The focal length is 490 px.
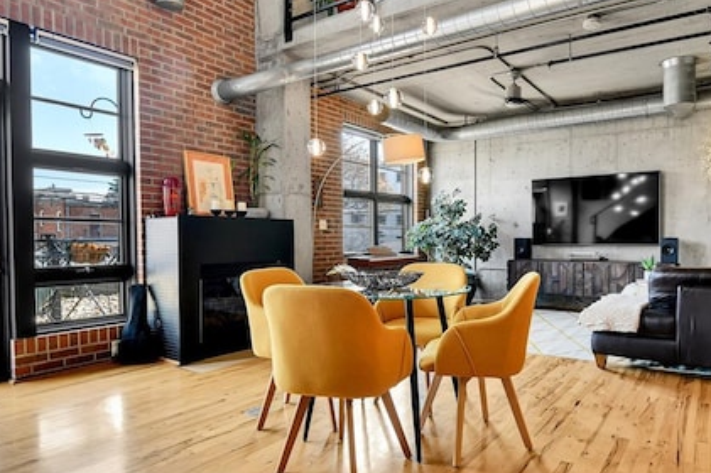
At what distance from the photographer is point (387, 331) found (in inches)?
86.1

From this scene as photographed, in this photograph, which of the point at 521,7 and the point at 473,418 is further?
the point at 521,7

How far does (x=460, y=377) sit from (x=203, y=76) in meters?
4.18

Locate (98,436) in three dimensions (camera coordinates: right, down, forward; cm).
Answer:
(-138, 110, 286)

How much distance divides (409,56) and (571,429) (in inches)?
166

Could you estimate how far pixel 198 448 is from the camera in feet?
8.64

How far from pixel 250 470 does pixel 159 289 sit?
2.63 metres

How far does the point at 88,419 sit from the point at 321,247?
3634 millimetres

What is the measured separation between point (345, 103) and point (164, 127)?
9.25 ft

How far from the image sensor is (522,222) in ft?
26.0

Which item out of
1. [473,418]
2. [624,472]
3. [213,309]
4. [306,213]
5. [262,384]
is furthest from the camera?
[306,213]

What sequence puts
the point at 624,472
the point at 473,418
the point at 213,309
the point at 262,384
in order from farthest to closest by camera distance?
the point at 213,309
the point at 262,384
the point at 473,418
the point at 624,472

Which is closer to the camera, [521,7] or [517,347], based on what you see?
[517,347]

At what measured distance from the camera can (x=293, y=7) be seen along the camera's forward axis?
5.60 meters

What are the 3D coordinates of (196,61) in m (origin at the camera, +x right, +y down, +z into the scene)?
(-1.51, -1.70, 5.16)

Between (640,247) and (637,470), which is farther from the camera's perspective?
(640,247)

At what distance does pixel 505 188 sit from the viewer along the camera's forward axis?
8117 millimetres

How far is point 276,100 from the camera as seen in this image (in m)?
5.52

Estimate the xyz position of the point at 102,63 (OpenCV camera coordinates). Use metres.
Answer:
(-2.15, -1.49, 4.67)

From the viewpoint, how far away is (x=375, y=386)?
6.92ft

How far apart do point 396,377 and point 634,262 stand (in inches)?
229

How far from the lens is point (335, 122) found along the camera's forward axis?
687cm

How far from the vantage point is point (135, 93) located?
4.75 metres
